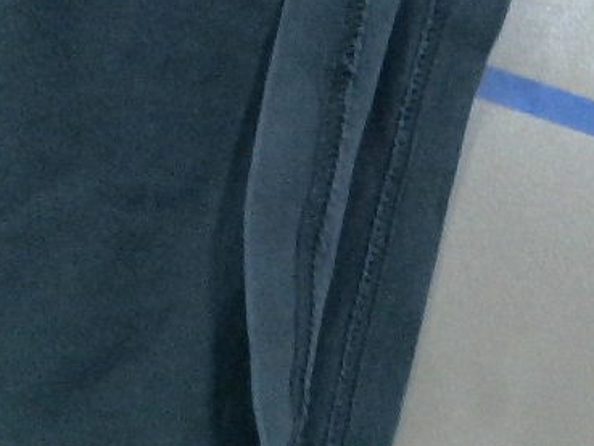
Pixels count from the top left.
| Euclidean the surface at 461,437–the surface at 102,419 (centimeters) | 9.9 |
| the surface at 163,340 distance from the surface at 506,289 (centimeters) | 9.7 |
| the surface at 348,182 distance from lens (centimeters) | 20.4 |
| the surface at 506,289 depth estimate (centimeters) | 20.9 |
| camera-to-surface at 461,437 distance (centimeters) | 20.6 |
